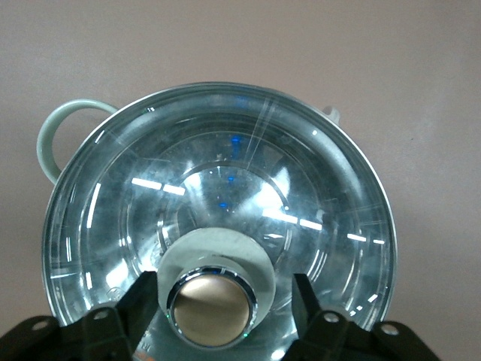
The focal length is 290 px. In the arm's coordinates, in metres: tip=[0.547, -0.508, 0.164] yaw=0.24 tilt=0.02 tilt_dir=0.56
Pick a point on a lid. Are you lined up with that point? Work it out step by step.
Lid: pixel (241, 159)
Where the gripper would land: (224, 293)
Gap right in the image ≈ 0.012 m
Gap up in the image ≈ 0.075 m
Image right, in the arm's axes = (cos(yaw), sin(yaw)) = (cos(0.24), sin(0.24)) = (0.971, 0.238)
Image up, in the arm's axes = (-sin(yaw), cos(yaw)) = (-0.238, 0.971)
Move = gap right * image right + gap up * image up = 0.012 * (0.971, 0.238) + 0.075 * (-0.238, 0.971) = (-0.006, 0.076) m
Target = tip + move = (0.547, -0.508) + (-0.006, 0.076) = (0.541, -0.432) m
Length of the move = sqrt((-0.006)^2 + 0.076^2) = 0.076 m
Lined up (within 0.02 m)? 0.076 >= 0.02, so no
